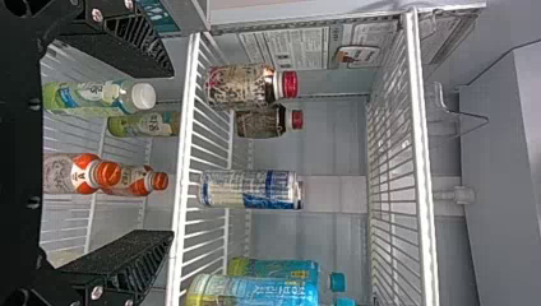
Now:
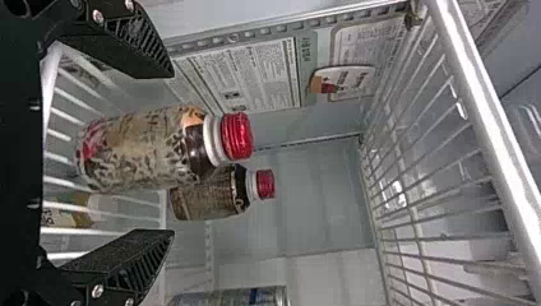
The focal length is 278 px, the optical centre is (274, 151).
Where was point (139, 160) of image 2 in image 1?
[239, 91]
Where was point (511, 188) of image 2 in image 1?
[414, 119]
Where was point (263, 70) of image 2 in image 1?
[306, 44]
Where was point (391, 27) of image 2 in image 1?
[390, 26]
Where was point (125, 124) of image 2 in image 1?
[232, 71]
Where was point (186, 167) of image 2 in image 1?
[263, 97]
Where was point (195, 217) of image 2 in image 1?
[250, 135]
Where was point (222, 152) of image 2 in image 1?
[282, 92]
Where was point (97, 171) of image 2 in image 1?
[216, 94]
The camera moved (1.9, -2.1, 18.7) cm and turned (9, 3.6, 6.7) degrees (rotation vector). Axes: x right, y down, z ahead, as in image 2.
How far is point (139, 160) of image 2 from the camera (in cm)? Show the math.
Same point in image 1: (239, 91)
Lens distortion: small
With the camera's turn undone = (239, 91) rotated by (-9, -3.6, -6.7) degrees = (218, 141)
Shift in x = 218 - 139 = 79 px
Pixels from centre = 218 - 274 = -56 px
Depth = (focal length * move right - pixels from centre * move ahead) / shift = (278 * 1.9 - (-56) * 18.7) / 79 = (528.2 - (-1047.2)) / 79 = 1575.4 / 79 = 19.9 cm
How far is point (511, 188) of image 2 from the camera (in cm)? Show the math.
Same point in image 1: (414, 119)
Lens distortion: small
With the camera's turn undone = (414, 119) rotated by (-9, -3.6, -6.7) degrees = (390, 149)
Shift in x = 390 - 511 = -121 px
Pixels from centre = 390 - 274 = 116 px
Depth = (focal length * move right - pixels from centre * move ahead) / shift = (278 * 1.9 - 116 * 18.7) / (-121) = (528.2 - 2169.2) / (-121) = -1641 / (-121) = 13.6 cm
